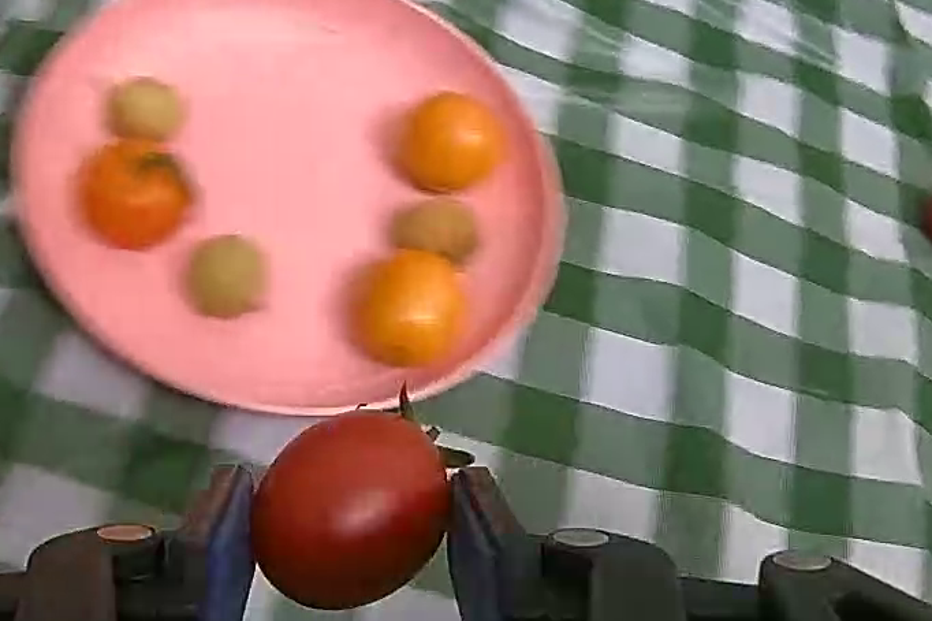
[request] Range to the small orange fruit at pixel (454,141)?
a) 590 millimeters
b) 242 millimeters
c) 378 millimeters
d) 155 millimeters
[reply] c
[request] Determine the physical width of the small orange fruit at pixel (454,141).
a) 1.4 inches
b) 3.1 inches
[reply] a
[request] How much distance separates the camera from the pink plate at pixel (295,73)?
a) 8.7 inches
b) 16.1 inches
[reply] b
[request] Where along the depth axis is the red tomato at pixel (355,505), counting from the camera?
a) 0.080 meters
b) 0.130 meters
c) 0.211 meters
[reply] b
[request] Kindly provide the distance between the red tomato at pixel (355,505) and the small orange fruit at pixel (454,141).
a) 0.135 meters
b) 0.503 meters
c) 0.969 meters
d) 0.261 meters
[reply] d
